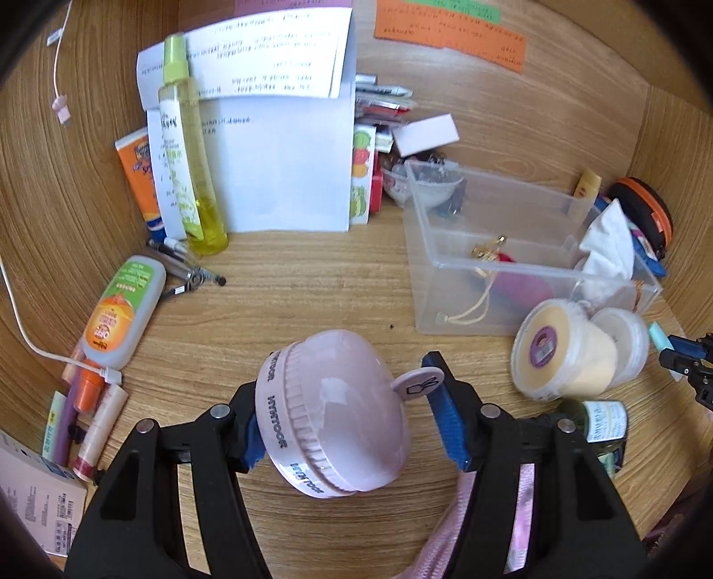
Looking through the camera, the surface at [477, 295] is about 15cm away.
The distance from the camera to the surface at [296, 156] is 22cm.
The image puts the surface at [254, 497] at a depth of 11cm.
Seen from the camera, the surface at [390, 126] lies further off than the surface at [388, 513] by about 14cm.
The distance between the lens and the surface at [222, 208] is 25cm.
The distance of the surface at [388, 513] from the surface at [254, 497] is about 7cm.
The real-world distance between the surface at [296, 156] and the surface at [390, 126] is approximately 11cm.
